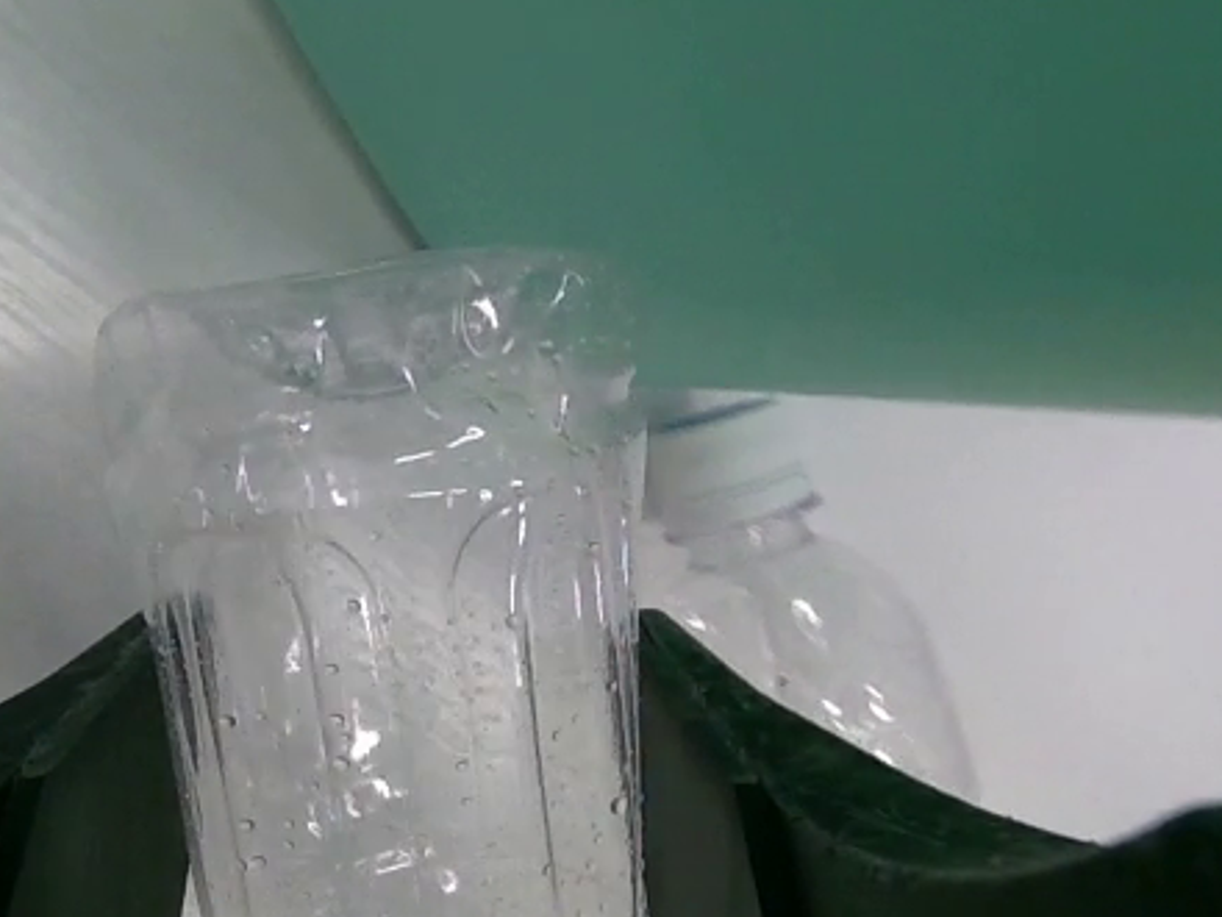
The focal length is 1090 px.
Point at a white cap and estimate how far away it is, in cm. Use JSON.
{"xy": [720, 468], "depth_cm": 21.3}
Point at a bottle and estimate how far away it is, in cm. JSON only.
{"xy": [787, 607], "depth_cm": 26.0}
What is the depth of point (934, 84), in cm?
9.6
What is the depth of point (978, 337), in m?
0.12
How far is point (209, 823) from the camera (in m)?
0.14
